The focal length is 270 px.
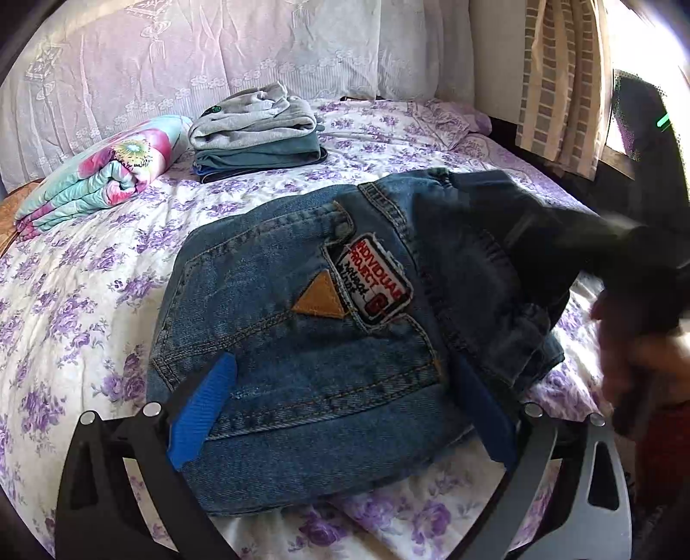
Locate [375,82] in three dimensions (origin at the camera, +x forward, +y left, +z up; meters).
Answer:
(0.659, -0.105, 0.633)

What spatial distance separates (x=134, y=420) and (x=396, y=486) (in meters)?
0.110

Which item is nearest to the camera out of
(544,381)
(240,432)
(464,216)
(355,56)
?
(240,432)

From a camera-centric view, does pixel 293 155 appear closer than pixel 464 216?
No

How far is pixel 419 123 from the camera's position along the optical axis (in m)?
0.723

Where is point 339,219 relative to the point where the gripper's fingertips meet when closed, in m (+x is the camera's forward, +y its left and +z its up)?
(0.006, 0.001, 0.068)

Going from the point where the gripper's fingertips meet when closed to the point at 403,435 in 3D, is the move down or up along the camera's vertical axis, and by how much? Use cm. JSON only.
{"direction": "down", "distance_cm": 2.2}

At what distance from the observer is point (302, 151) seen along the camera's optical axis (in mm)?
444

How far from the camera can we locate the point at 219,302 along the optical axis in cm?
11.7

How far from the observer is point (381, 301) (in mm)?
110

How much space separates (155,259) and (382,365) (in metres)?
0.255

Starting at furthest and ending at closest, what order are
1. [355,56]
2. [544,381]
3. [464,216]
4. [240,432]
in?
[355,56] > [544,381] > [464,216] > [240,432]

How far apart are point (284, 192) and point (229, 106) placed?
0.883 ft

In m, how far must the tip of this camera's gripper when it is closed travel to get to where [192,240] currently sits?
0.114

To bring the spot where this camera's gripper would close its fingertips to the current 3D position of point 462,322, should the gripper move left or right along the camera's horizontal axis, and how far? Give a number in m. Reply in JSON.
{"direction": "right", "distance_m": 0.051}

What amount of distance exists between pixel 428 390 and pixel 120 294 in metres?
0.261

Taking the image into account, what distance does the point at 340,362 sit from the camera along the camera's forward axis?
0.332ft

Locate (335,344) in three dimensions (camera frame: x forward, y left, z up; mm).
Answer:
(106, 3, -25)

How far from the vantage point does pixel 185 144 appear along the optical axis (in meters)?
0.548

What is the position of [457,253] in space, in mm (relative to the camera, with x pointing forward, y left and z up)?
(108, -50, 13)

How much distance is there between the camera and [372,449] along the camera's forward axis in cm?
8.1

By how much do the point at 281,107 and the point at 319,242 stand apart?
1.522ft

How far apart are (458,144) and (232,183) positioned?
70.1 centimetres

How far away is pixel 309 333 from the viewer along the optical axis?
0.108 metres

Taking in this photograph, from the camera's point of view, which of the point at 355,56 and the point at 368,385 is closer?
the point at 368,385

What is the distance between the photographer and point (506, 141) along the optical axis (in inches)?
26.81
